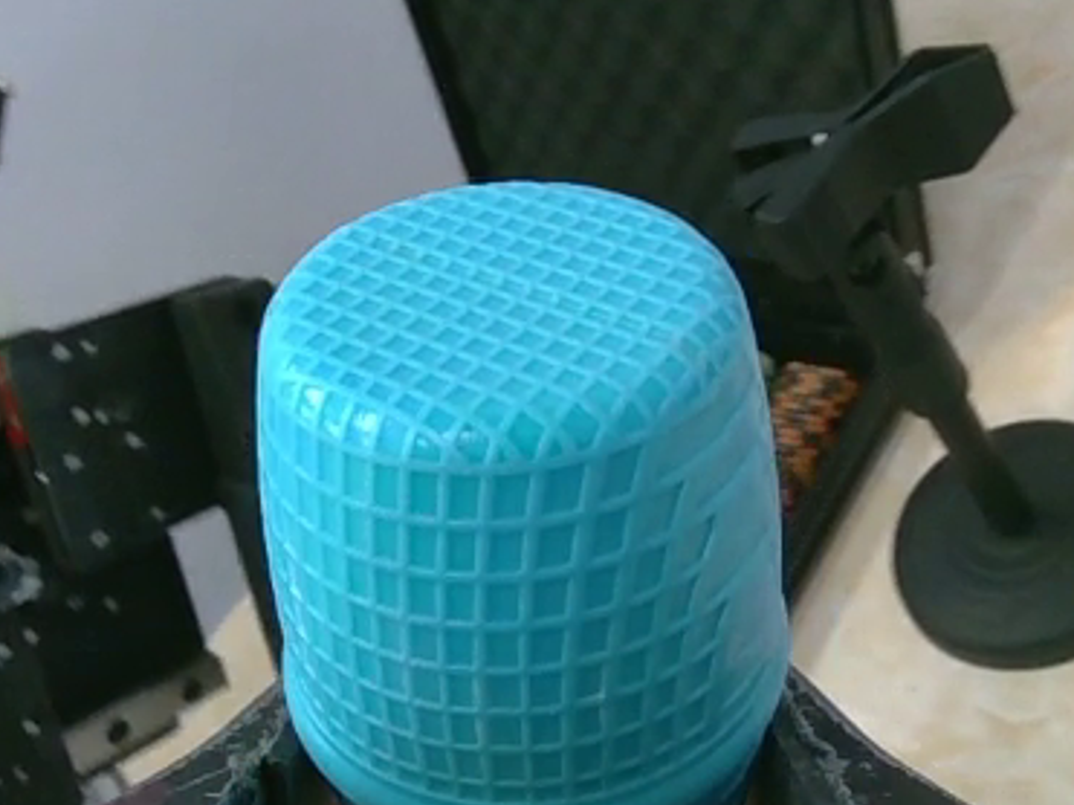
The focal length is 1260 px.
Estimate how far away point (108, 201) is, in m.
0.705
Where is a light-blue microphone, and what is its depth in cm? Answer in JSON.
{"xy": [519, 482], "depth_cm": 8.4}
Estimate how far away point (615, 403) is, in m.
0.085
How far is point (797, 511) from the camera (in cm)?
54.4
